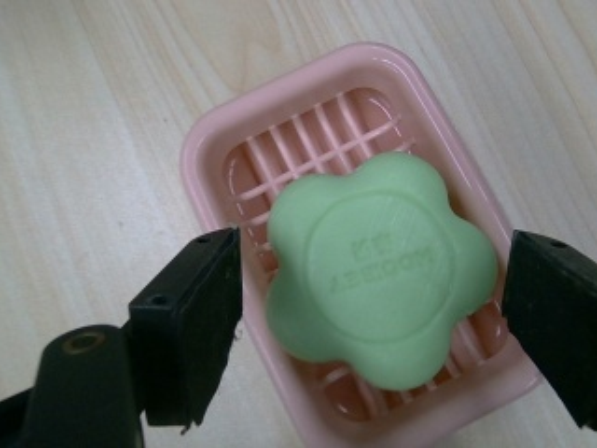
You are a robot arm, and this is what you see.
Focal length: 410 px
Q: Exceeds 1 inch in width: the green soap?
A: yep
